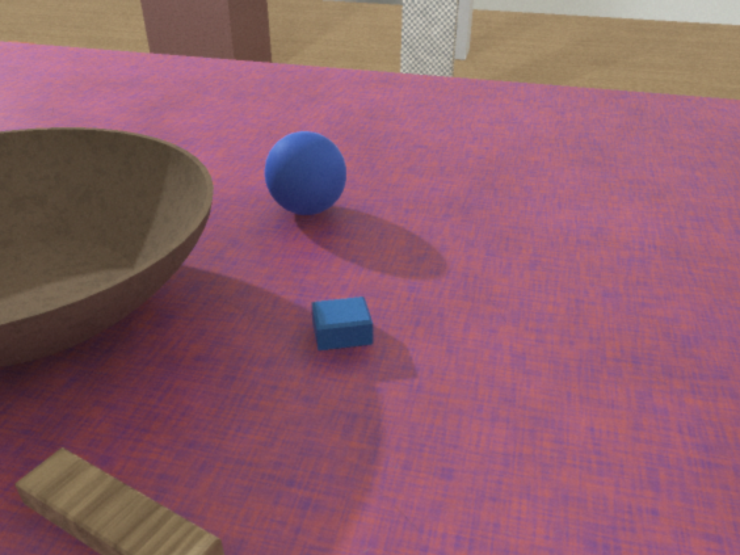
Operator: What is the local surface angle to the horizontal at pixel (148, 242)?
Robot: 39 degrees
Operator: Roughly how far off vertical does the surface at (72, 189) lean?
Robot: 46 degrees
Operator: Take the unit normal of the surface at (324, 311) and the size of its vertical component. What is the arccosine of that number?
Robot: 1 degree
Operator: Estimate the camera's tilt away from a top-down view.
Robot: 57 degrees
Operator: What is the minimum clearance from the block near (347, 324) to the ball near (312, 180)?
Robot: 7.6cm
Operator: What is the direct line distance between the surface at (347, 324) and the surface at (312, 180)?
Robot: 9.4cm
